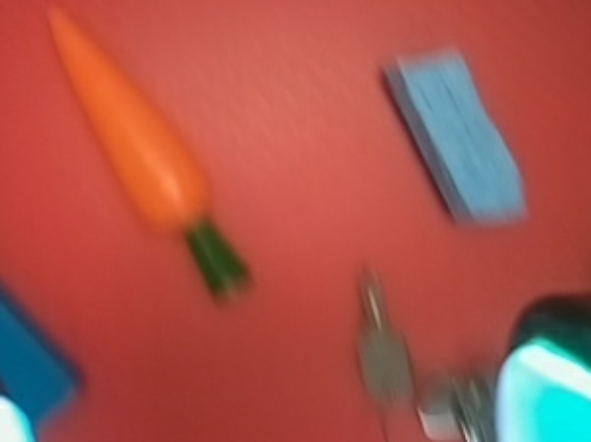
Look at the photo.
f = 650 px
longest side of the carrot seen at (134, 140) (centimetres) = 12.9
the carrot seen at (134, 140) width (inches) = 1.1
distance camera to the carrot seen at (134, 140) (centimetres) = 24.5
